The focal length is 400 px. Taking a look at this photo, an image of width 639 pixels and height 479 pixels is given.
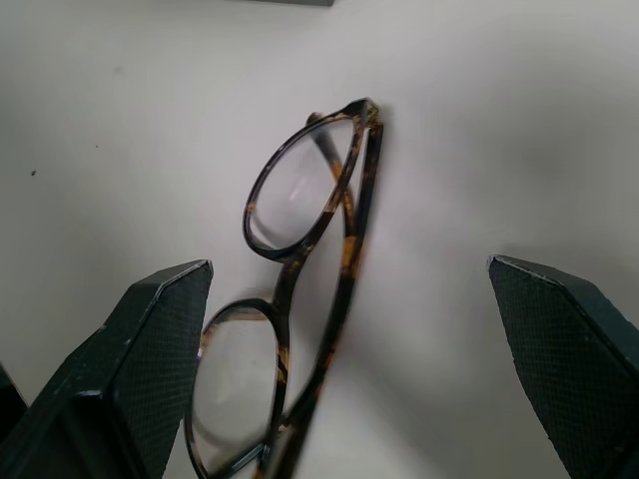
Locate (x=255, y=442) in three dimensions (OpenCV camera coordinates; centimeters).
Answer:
(-1.8, 6.2, 12.0)

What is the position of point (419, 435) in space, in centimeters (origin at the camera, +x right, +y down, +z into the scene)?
(2.8, 5.3, 10.5)

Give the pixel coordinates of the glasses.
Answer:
(301, 330)

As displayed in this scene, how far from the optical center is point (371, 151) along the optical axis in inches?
5.38

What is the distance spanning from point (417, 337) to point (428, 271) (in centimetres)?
2.0

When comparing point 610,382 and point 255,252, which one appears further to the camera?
point 255,252

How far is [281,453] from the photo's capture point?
11.6cm

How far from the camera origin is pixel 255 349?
129mm

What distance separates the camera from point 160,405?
69 mm

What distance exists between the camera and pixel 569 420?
2.75 inches

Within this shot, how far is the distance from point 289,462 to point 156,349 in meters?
0.068

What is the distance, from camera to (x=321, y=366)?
12.1cm

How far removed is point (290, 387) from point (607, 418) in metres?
0.083

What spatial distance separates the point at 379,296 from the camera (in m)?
0.122

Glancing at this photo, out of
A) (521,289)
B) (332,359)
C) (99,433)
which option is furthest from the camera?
(332,359)

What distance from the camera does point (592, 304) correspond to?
0.068 metres

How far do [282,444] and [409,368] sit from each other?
0.045 m

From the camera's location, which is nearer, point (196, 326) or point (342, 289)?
point (196, 326)
